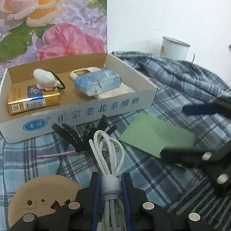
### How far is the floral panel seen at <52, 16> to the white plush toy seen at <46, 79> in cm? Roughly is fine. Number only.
21

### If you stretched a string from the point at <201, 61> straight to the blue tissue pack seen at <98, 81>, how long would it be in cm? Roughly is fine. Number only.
76

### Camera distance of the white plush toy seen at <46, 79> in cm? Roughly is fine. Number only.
21

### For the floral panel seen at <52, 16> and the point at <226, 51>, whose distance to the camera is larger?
point at <226, 51>

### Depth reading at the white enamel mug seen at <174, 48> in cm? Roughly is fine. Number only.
44

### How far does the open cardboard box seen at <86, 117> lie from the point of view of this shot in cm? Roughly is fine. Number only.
20

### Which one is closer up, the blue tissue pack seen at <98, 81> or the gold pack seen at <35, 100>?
gold pack

